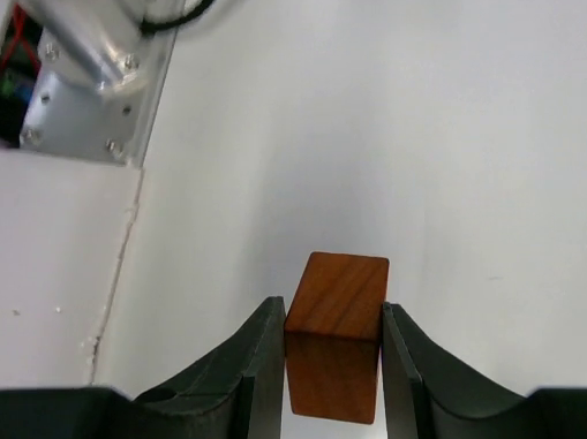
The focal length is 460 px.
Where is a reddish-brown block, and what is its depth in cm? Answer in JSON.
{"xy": [333, 322], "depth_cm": 13.6}
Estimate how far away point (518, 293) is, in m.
0.302
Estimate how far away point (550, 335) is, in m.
0.297
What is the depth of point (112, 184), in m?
0.311
